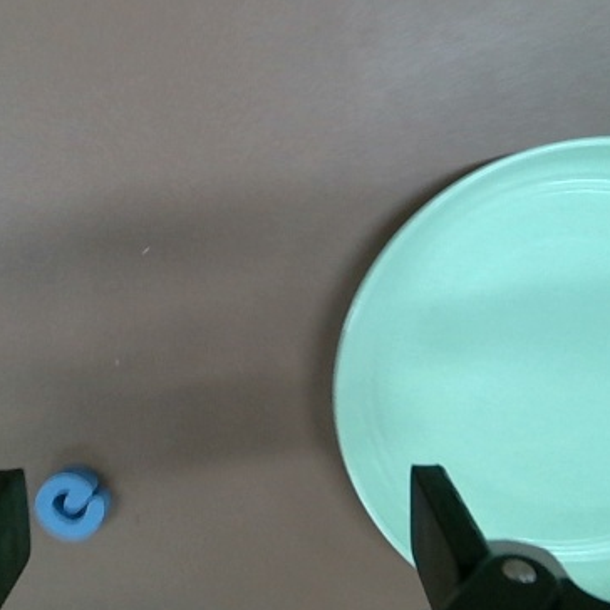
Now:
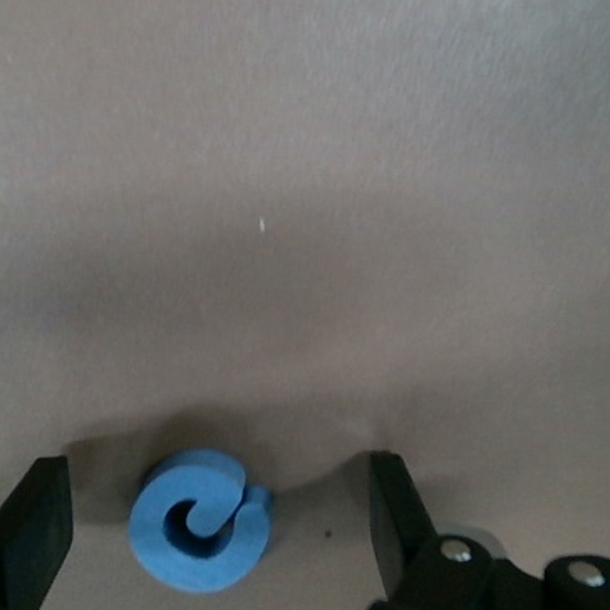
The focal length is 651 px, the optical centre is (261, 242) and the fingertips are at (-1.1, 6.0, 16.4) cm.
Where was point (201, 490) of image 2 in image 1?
[71, 489]
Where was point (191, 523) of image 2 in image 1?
[66, 505]
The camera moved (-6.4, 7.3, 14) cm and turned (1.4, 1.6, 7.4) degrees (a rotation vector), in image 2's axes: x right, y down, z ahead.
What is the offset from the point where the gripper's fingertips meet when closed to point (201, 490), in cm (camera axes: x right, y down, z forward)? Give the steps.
Match in image 1: (71, 489)
Lens distortion: small
With the camera's turn undone = (71, 489) rotated by (-1.4, -1.6, -7.4) degrees = (84, 533)
Parallax in x = 84 - 201 = -117 px
Pixels from centre = 84 - 261 = -177 px
Depth = (focal length * move right - pixels from centre * move ahead) / parallax = (651 * (-6.4) - (-177) * 14) / (-117) = (-4166.4 - (-2478)) / (-117) = -1688.4 / (-117) = 14.4 cm
Right of the camera = (x - centre x) * depth / focal length = (201 - 261) * 14.4 / 651 = -1.3 cm
Down from the camera = (y - centre y) * depth / focal length = (490 - 242) * 14.4 / 651 = 5.5 cm
From the fingertips = (right, down, depth) - fingertips = (-1.3, 5.5, 14.4) - (-1.1, 6.0, 16.4) = (-0.2, -0.5, -2.0) cm
Would closing now pinch that exact spot? yes
